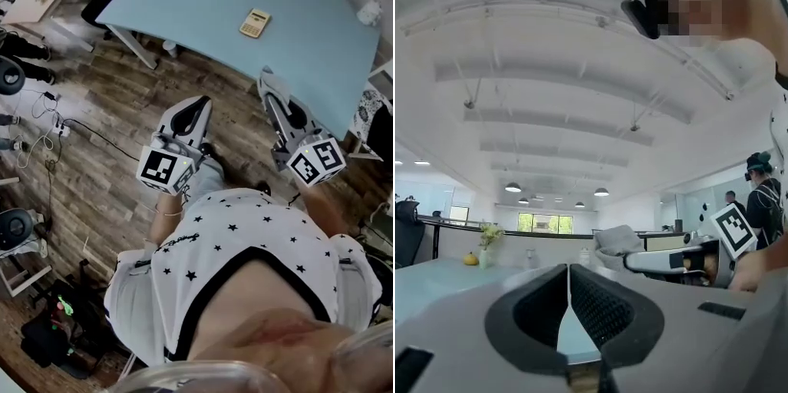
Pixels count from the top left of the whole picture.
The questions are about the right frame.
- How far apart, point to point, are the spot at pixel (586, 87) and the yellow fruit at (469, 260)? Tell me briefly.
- About 3.19 m apart.
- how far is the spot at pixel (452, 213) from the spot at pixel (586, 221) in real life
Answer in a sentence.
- It comes to 5.53 m.
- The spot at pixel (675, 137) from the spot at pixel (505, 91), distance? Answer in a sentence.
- They're about 4.84 m apart.
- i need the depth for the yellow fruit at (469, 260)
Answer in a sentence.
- It's about 0.73 m away.
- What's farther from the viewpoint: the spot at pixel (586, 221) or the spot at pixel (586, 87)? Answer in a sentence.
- The spot at pixel (586, 221) is the farther one.
